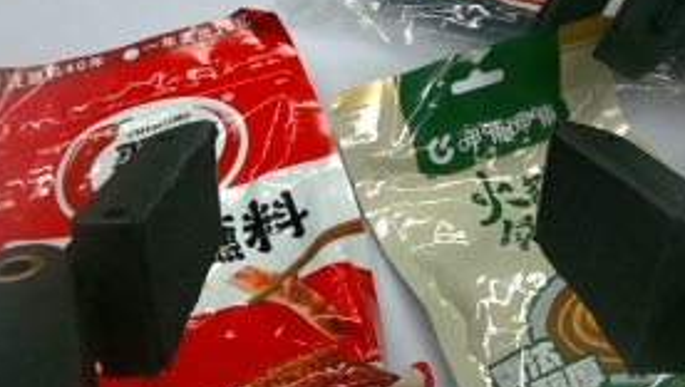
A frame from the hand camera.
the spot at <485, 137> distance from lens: 9.7 inches.
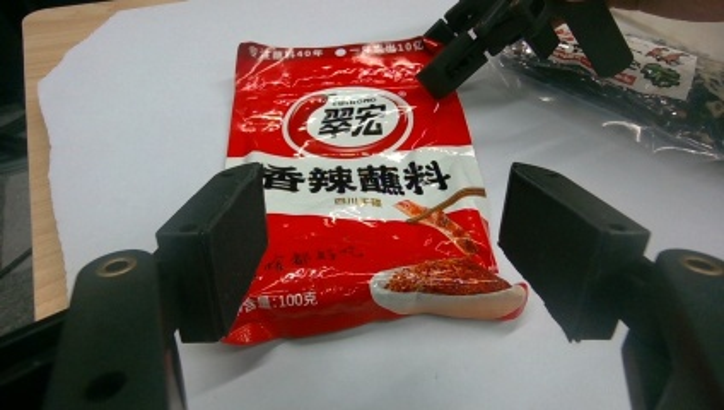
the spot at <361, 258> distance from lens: 6.6 inches.
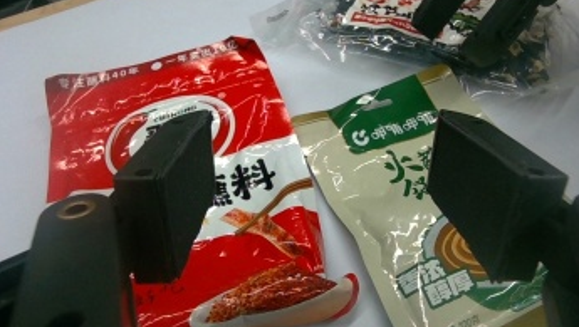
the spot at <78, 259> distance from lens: 2.5 inches.
